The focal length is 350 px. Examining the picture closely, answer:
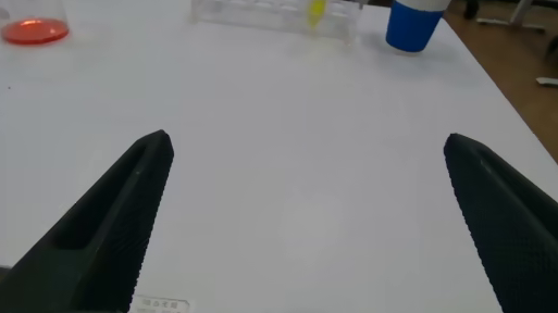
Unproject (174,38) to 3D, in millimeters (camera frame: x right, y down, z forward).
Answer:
(-138, -156, 469)

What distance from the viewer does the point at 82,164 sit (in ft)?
0.955

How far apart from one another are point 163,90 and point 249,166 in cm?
14.5

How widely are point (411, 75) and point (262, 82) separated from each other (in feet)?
0.652

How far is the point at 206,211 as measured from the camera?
0.268m

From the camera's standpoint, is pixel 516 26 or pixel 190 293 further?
pixel 516 26

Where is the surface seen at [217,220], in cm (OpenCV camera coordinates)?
(-4.6, 4.7, 26.3)

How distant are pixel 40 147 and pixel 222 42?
0.259 meters

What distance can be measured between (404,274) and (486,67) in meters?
2.338

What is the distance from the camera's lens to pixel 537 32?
2.692 m

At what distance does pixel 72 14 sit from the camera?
1.615 feet

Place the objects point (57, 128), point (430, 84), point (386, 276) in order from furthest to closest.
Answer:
point (430, 84) → point (57, 128) → point (386, 276)

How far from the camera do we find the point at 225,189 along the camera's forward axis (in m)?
0.286

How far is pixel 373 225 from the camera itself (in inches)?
10.76

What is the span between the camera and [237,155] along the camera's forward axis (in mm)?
316

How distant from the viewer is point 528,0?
2.574 meters

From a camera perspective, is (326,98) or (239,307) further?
(326,98)

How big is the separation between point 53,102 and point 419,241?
35.8 cm

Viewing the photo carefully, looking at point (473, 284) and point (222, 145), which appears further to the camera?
point (222, 145)

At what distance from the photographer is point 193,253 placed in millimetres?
241

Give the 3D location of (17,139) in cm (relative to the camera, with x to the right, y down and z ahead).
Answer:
(-22.6, -1.4, 30.5)

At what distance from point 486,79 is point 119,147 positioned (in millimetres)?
460

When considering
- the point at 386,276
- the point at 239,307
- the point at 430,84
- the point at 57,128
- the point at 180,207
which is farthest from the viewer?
the point at 430,84
